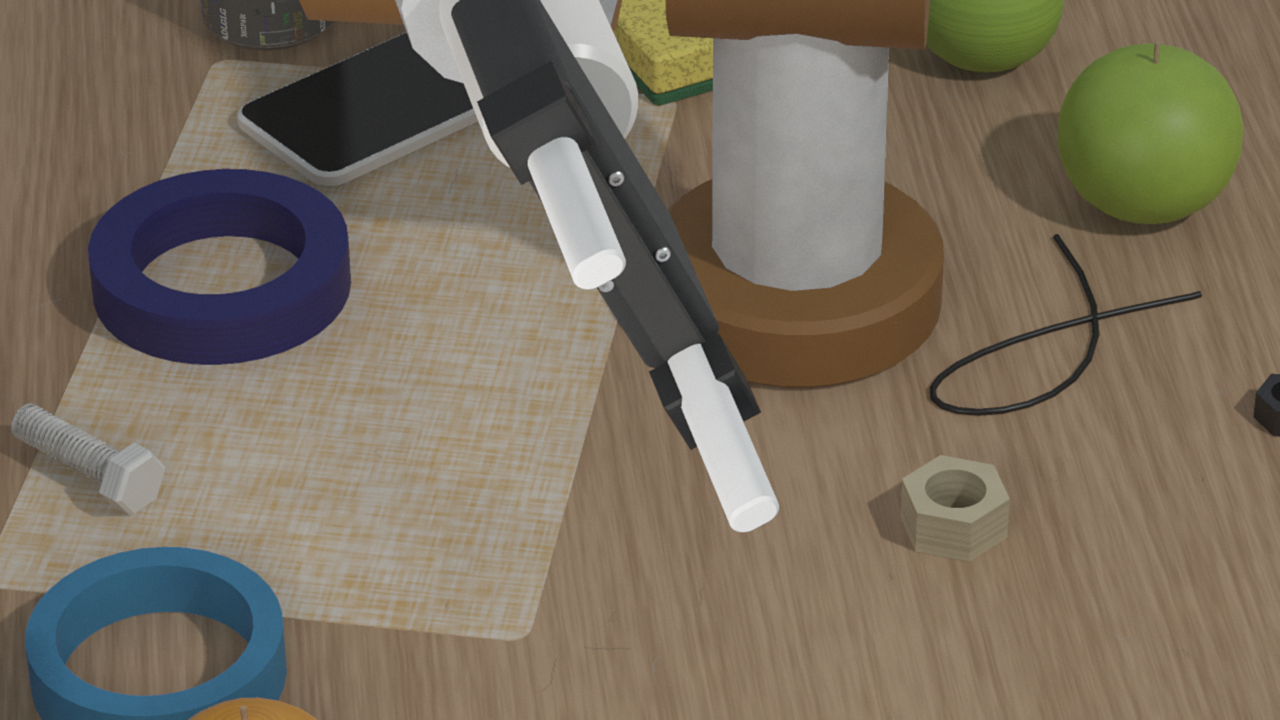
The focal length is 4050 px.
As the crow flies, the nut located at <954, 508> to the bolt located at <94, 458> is 0.35 meters.
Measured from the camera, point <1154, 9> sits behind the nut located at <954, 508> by 0.33 meters.
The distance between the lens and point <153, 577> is 1.59 meters.
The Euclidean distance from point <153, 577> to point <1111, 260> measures 0.46 meters.
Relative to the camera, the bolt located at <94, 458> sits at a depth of 1.65 meters.
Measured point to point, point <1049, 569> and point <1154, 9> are 0.42 meters apart.
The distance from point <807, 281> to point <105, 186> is 0.34 meters.
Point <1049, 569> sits 1.62 meters from the camera.
